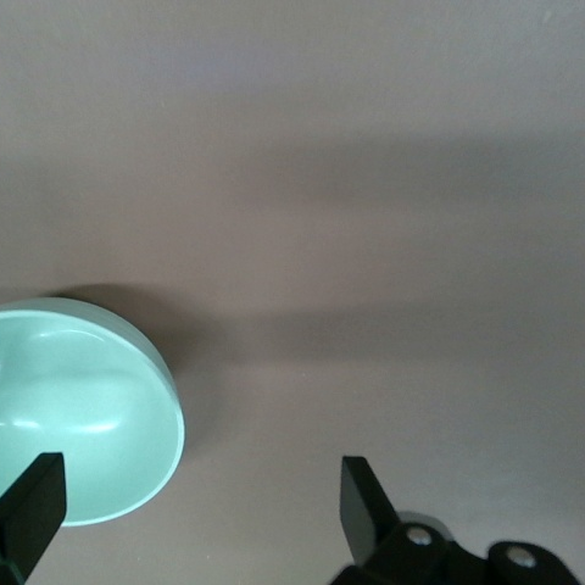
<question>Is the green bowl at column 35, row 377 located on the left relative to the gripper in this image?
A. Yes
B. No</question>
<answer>A</answer>
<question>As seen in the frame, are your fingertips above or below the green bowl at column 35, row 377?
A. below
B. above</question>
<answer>A</answer>
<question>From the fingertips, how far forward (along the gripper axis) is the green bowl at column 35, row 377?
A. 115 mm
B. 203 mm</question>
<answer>A</answer>
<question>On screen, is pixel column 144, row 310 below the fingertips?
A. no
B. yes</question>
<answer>A</answer>
